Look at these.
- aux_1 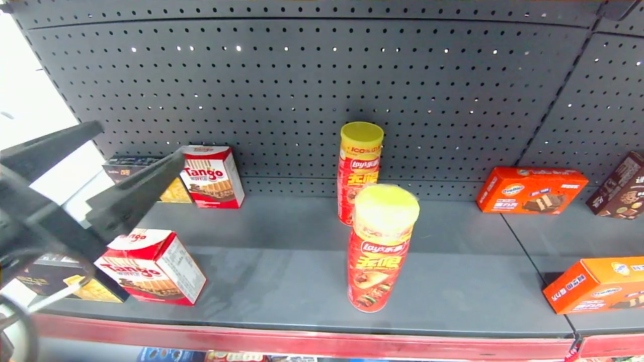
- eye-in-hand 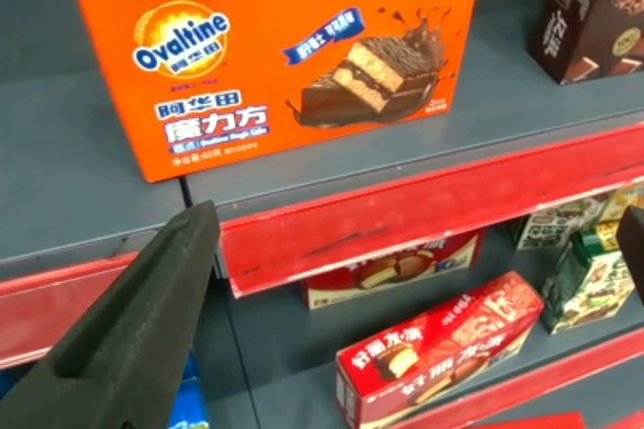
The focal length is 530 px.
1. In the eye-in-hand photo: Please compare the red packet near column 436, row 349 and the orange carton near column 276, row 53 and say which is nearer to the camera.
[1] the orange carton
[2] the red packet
[1]
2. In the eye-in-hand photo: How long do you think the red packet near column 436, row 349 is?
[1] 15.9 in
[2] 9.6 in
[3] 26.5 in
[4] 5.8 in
[2]
